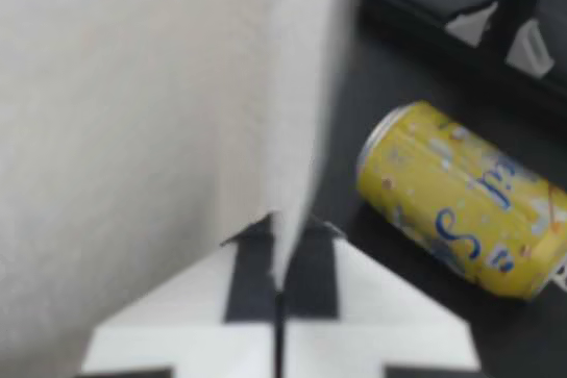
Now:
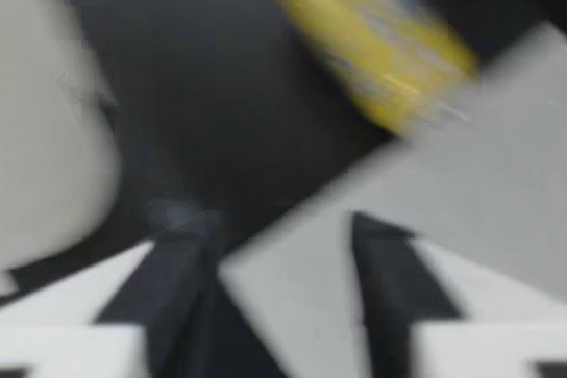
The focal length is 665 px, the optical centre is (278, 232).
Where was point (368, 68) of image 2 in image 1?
[471, 233]
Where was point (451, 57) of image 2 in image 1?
[553, 206]
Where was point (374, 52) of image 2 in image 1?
[474, 216]
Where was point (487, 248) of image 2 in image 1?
out of view
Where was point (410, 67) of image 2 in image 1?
[519, 224]
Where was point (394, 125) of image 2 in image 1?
[511, 289]
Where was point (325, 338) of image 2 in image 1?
out of view
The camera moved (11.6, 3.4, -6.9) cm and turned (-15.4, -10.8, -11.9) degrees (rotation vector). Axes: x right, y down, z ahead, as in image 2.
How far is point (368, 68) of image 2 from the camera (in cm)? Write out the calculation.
In image 1: (471, 233)
Lens distortion: small
Without the rotation = (471, 233) rotated by (15.4, 10.8, 11.9) degrees = (639, 103)
Parallax in x = 639 - 368 = 271 px
Pixels from centre = 639 - 278 = 361 px
Depth = (focal length * move right - pixels from centre * move ahead) / parallax = (665 * 11.6 - 361 * (-6.9)) / 271 = (7714 - (-2490.9)) / 271 = 10204.9 / 271 = 37.7 cm
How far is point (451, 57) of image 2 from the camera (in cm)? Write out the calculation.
In image 1: (553, 206)
Lens distortion: small
Without the rotation = (553, 206) rotated by (15.4, 10.8, 11.9) degrees = (748, 90)
Parallax in x = 748 - 451 = 297 px
Pixels from centre = 748 - 278 = 470 px
Depth = (focal length * move right - pixels from centre * move ahead) / parallax = (665 * 11.6 - 470 * (-6.9)) / 297 = (7714 - (-3243)) / 297 = 10957 / 297 = 36.9 cm
